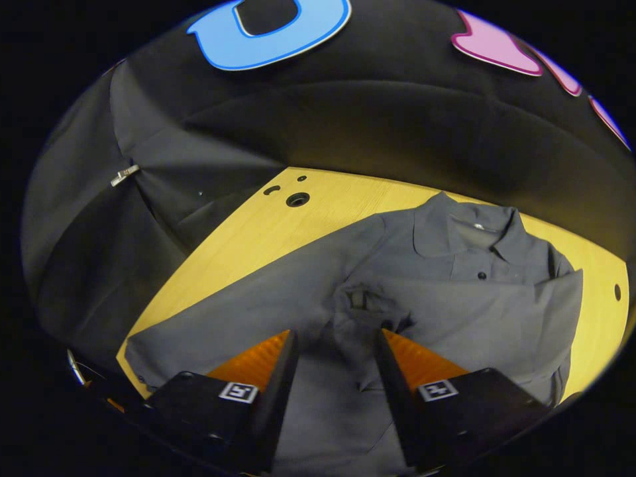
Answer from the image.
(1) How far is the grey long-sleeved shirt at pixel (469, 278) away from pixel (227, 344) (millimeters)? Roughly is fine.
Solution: Approx. 358 millimeters
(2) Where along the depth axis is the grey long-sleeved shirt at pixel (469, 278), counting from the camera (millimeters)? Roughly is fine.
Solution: Approx. 243 millimeters
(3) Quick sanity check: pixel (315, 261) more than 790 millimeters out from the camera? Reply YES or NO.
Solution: NO
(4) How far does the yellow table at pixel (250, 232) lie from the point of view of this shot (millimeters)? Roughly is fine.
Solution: Approx. 434 millimeters
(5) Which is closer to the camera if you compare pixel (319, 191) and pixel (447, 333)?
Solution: Pixel (447, 333)
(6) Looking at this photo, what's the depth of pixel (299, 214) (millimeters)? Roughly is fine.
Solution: Approx. 439 millimeters
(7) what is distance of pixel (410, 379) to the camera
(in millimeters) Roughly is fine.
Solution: Approx. 71 millimeters
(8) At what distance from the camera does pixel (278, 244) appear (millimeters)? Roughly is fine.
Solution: Approx. 387 millimeters
